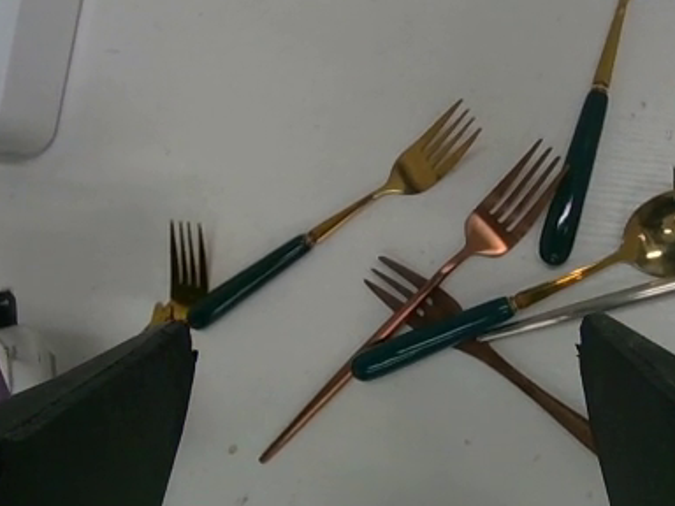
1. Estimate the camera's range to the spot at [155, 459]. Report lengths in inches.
The spot at [155, 459] sits about 5.2 inches away.
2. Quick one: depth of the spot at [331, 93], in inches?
Maybe 14.7 inches.
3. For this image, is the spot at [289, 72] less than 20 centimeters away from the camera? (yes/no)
no
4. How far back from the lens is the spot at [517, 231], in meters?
Approximately 0.322 meters.
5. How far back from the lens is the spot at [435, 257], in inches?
Estimated at 13.4 inches.
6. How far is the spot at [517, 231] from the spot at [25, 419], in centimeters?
Close to 26.1 centimeters.
